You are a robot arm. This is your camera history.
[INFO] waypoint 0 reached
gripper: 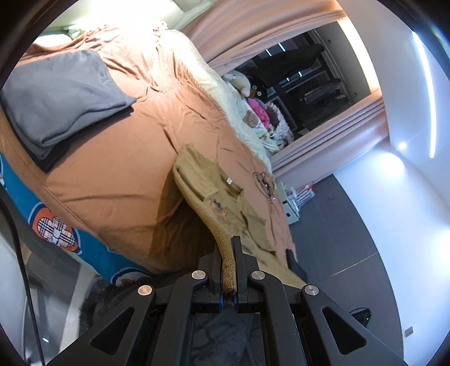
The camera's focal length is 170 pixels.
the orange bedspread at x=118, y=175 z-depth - 12.0 inches
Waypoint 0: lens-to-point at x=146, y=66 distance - 21.4 inches
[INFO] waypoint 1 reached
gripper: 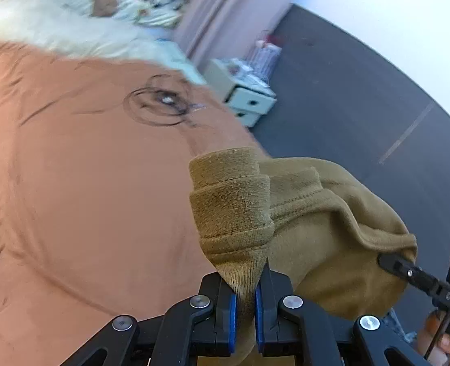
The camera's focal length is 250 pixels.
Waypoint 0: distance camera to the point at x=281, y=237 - 39.2 inches
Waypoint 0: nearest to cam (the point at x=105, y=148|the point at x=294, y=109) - the point at x=105, y=148
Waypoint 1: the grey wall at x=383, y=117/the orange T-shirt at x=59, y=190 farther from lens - the grey wall
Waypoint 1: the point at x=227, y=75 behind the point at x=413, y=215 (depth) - 14.7 inches
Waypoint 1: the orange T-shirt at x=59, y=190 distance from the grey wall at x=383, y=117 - 62.1 inches
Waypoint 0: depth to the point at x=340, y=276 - 52.2 inches
